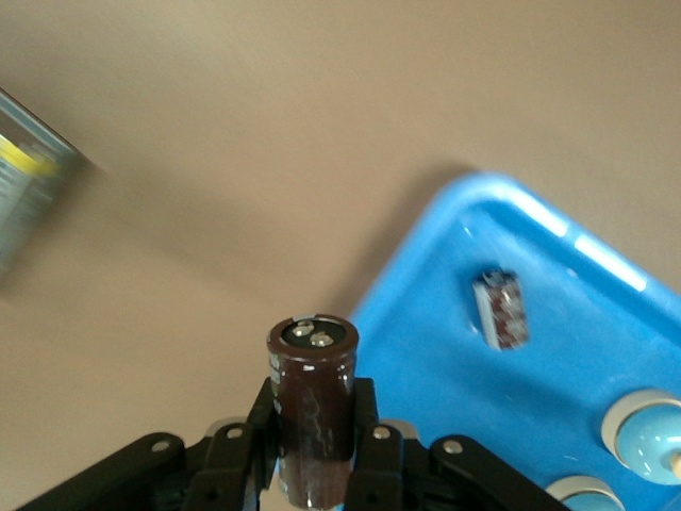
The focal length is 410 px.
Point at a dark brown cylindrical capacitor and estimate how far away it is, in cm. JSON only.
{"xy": [313, 348], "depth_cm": 12.5}
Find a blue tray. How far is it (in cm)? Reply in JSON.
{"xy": [603, 322], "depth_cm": 29.1}
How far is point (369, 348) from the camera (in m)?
0.301
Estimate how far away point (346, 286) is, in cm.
29.2
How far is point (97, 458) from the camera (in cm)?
33.7
